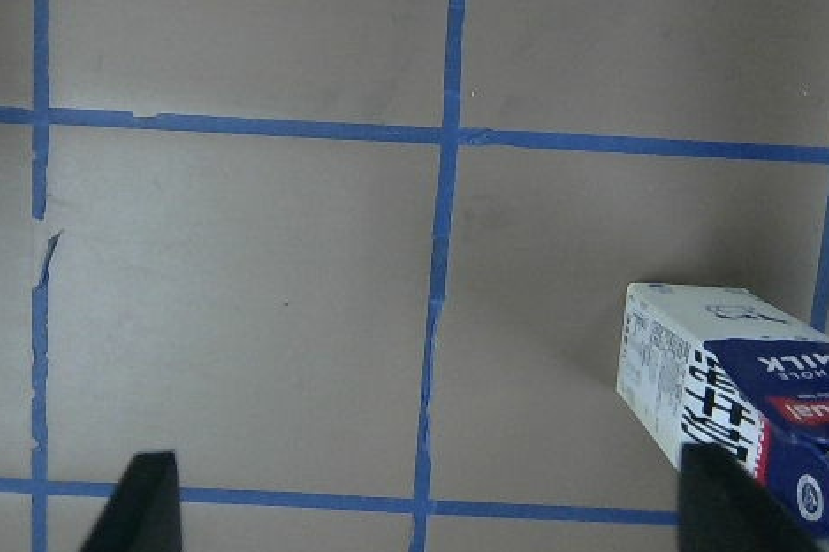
how far forward must the claw go to be level with the milk at pixel [766, 407]
(in cm)
Answer: 18.2 cm.
Does reaching the milk at pixel [766, 407] mean moving the hand left or right?
Answer: Right.
